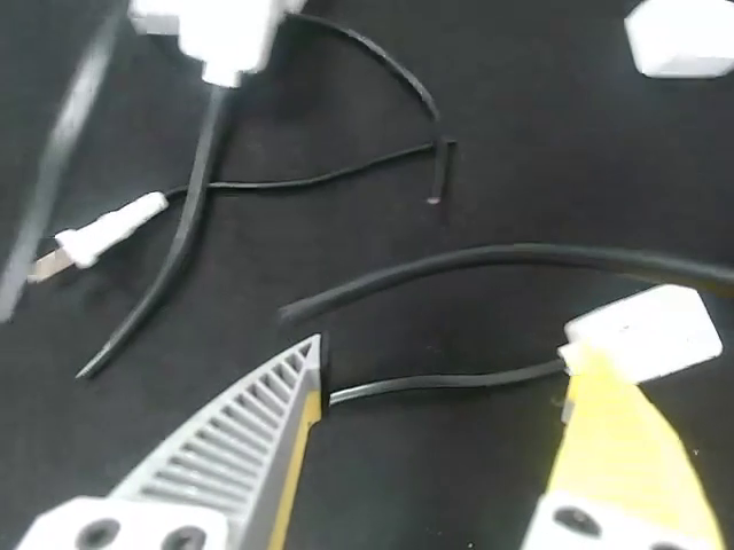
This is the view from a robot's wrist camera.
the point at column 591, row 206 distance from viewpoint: 23.4 centimetres
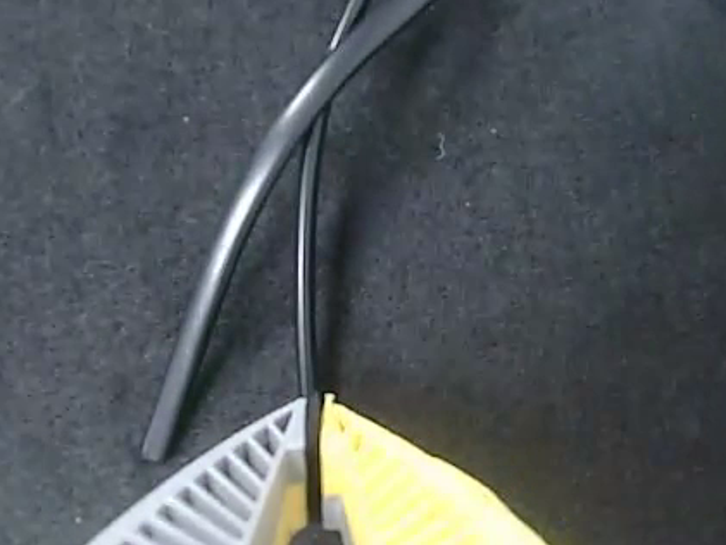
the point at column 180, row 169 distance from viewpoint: 14.1 centimetres
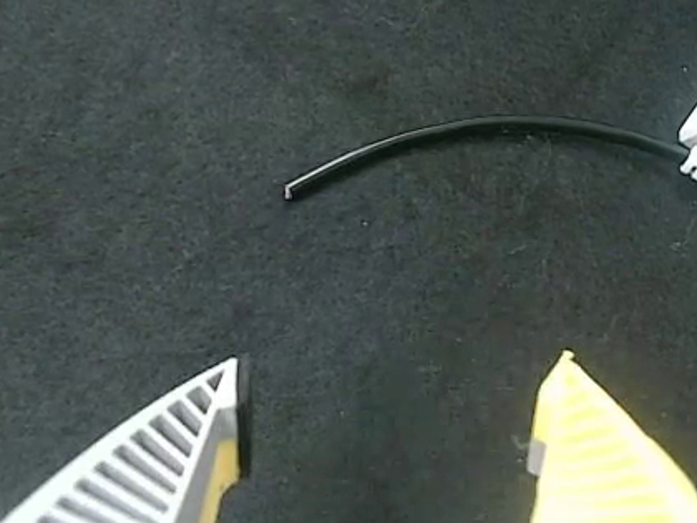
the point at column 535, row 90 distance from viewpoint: 24.8 centimetres
